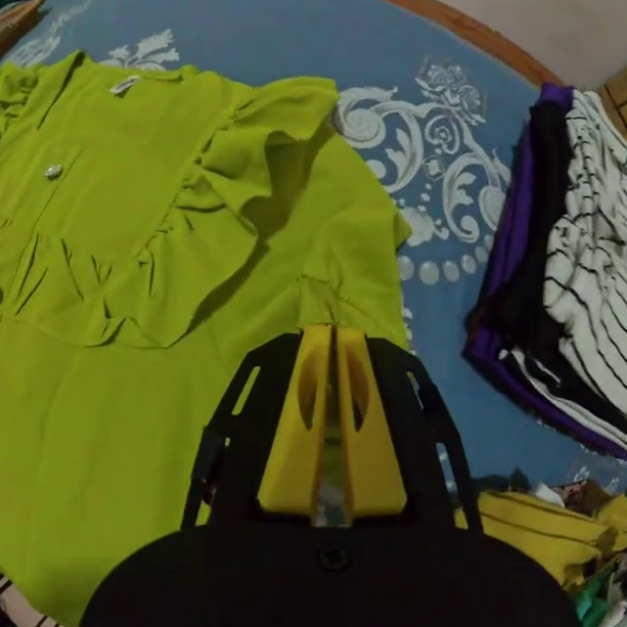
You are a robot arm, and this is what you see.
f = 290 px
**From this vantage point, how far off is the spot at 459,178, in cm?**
The spot at 459,178 sits about 30.9 centimeters away.

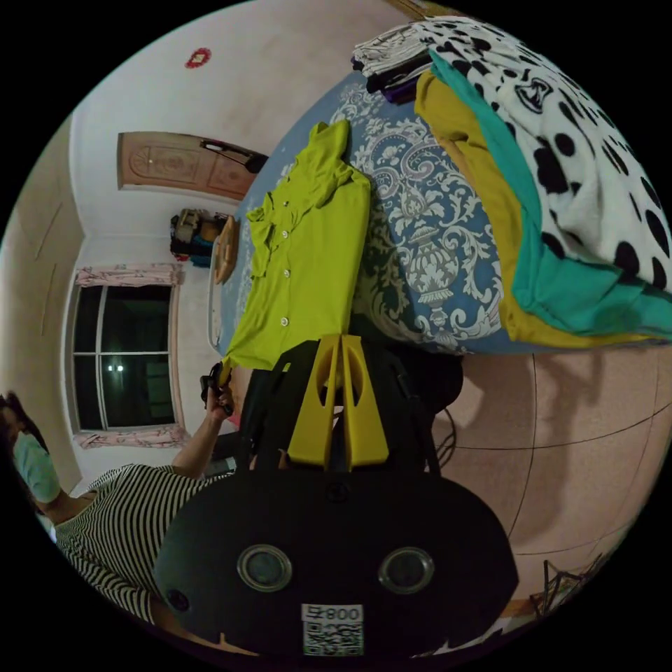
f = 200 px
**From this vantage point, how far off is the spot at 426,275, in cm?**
The spot at 426,275 sits about 27.2 centimeters away.

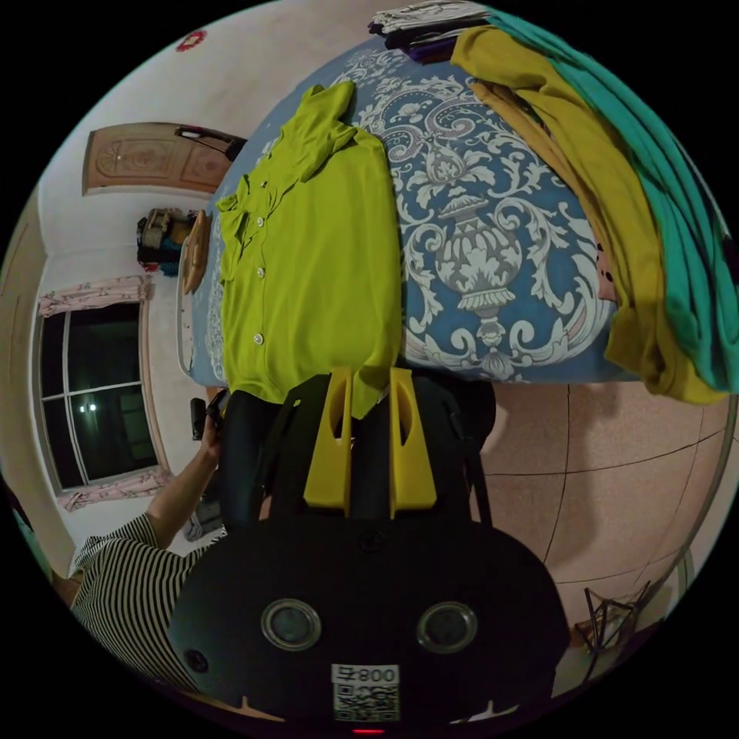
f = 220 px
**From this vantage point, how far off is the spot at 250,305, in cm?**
The spot at 250,305 sits about 48.7 centimeters away.

